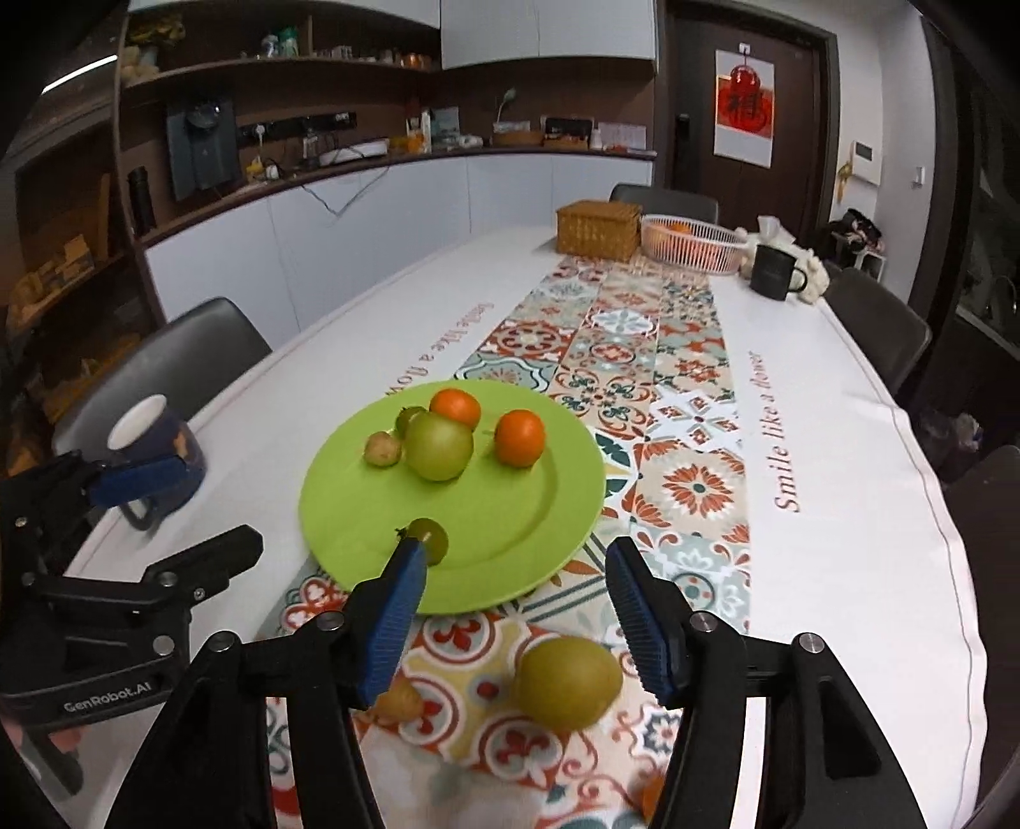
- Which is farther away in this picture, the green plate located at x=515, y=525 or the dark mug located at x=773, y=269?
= dark mug
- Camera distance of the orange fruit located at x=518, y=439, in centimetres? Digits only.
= 27.0
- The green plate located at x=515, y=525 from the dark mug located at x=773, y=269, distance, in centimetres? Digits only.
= 69.4
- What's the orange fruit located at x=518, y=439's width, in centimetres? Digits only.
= 3.6
